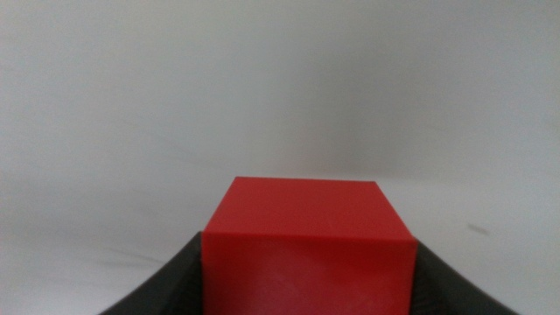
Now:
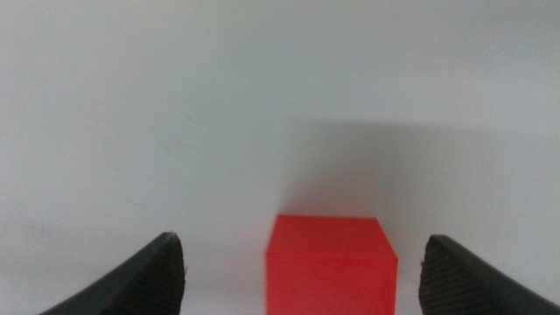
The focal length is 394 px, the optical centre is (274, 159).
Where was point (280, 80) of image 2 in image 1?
out of view
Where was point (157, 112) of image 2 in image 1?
out of view
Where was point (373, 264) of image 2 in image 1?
moved
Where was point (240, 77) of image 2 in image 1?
out of view
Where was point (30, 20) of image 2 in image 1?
out of view
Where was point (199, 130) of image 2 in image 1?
[15, 49]
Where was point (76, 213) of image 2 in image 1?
out of view
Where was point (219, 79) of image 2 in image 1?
out of view
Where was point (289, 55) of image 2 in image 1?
out of view
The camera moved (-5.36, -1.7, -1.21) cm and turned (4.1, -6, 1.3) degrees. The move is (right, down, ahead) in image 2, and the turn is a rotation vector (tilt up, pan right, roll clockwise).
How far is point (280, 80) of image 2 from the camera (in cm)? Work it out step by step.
Match in image 1: out of view, so can't triangulate
Estimated depth: about 18.3 cm
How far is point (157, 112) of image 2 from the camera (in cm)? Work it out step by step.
Match in image 1: out of view, so can't triangulate
Estimated depth: about 18.8 cm
